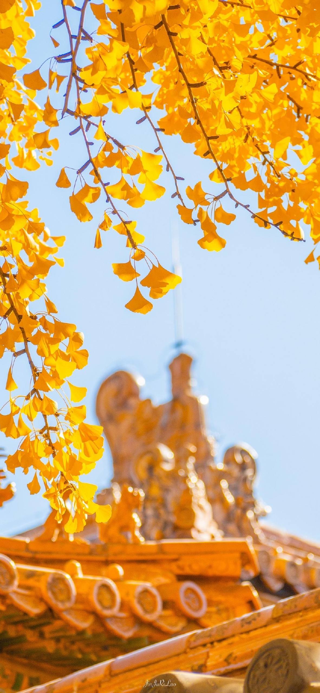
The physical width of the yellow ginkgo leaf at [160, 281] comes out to six centimetres.
